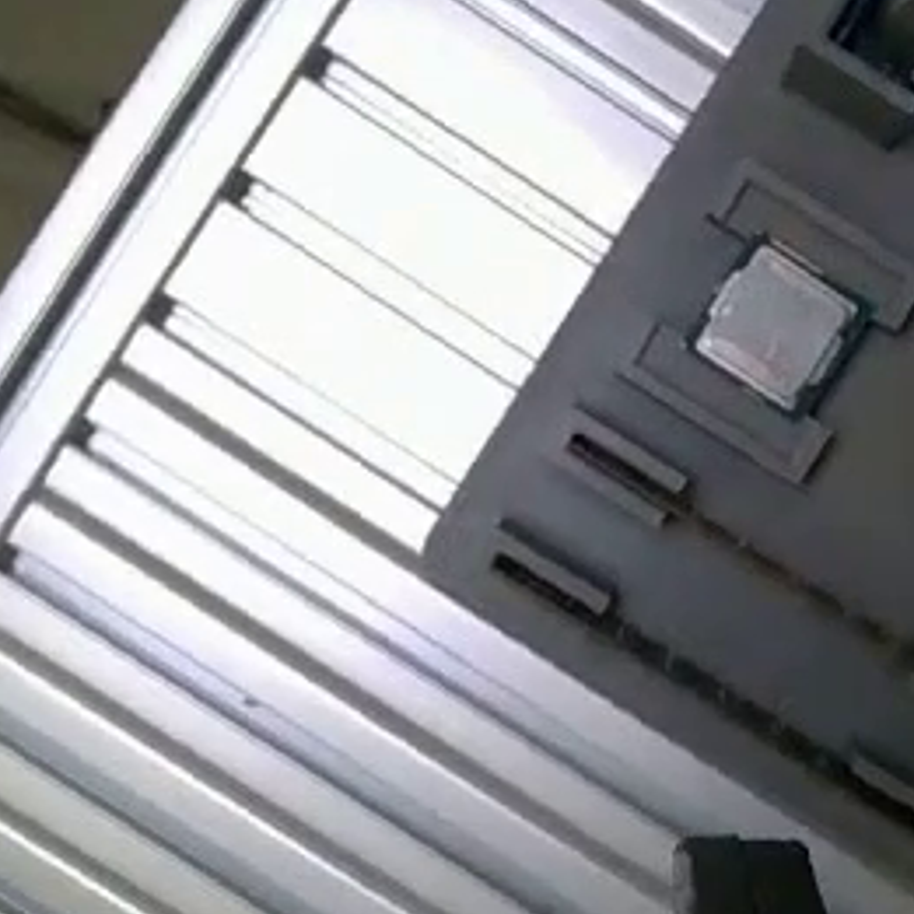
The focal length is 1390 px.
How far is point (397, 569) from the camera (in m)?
0.375
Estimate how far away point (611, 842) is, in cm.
37.9
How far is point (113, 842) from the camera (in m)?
0.377
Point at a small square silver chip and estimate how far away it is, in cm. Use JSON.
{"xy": [775, 330], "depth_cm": 35.4}
